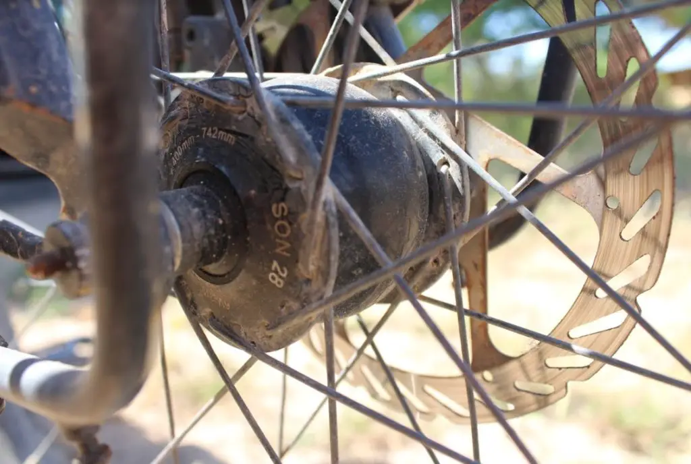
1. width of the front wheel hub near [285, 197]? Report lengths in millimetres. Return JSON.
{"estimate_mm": 70}
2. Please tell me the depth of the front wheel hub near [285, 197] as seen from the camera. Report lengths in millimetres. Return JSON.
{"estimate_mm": 225}
